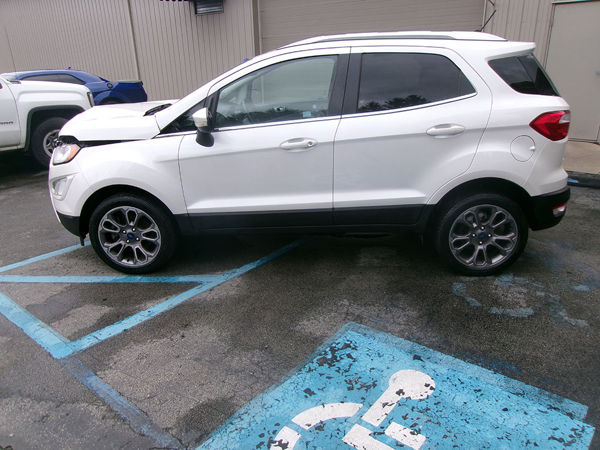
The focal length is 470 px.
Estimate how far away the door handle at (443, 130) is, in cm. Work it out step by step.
Endpoints: (425, 132), (465, 128)
Actual span ~ 25.6 cm
Span in pixels = sqrt((465 - 425)**2 + (132 - 128)**2) = 40 px
Distance = focal length * actual span / span in pixels = 470 * 25.6 / 40 = 300.8 cm
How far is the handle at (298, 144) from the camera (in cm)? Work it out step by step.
Endpoints: (279, 145), (317, 142)
Actual span ~ 25.2 cm
Span in pixels = sqrt((317 - 279)**2 + (145 - 142)**2) = 38 px
Distance = focal length * actual span / span in pixels = 470 * 25.2 / 38 = 311.7 cm
